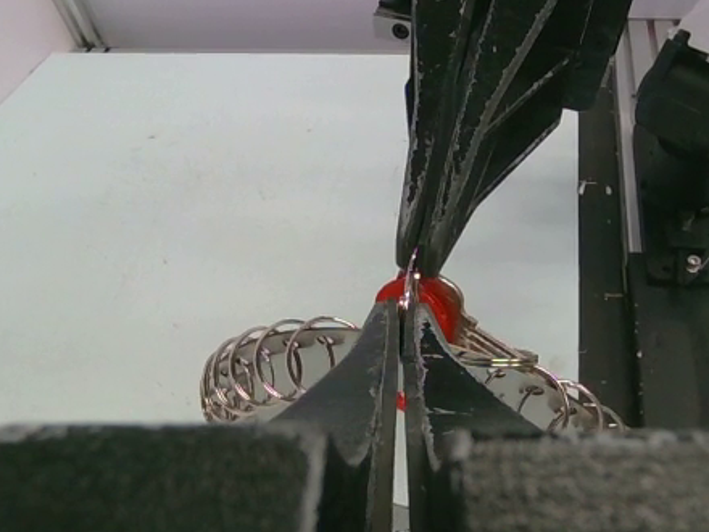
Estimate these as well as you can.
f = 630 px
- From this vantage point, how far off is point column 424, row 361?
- ~0.106 metres
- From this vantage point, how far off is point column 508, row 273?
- ~0.520 metres
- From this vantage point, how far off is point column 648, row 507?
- ~0.032 metres
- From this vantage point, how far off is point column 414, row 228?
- ~0.167 metres
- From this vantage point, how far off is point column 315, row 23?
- ~0.842 metres
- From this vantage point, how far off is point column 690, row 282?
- ~0.475 metres
